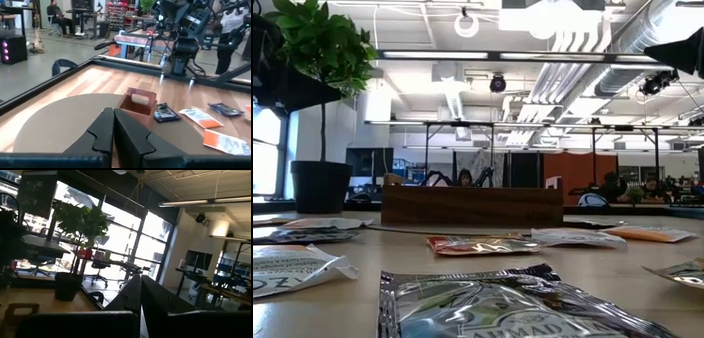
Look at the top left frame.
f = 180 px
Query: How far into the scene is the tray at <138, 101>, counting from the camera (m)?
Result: About 0.452 m.
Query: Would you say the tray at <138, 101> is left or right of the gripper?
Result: Pretty sure it's right.
